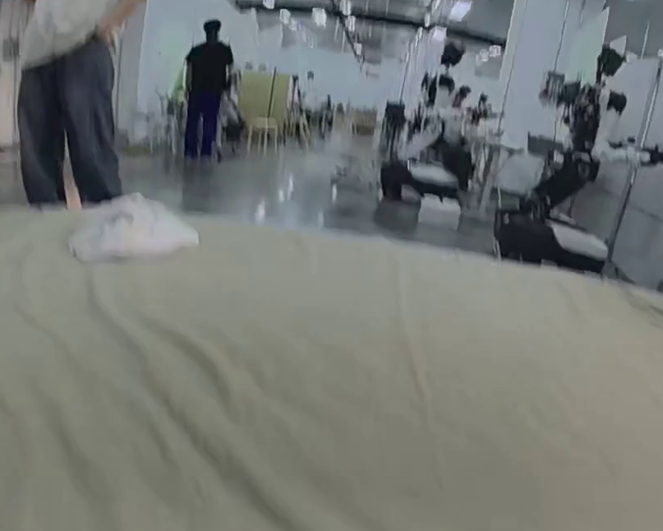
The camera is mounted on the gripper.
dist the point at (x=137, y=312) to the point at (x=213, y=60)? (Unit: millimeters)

Estimated: 5093 mm.

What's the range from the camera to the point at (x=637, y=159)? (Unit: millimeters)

Maybe 2267 mm.

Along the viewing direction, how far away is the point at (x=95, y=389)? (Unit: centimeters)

The camera is 39.9 cm from the point at (x=95, y=389).

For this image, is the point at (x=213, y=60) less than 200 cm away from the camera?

no

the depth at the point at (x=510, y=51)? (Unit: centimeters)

Roughly 521.6 cm from the viewpoint.

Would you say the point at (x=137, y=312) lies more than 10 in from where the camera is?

yes

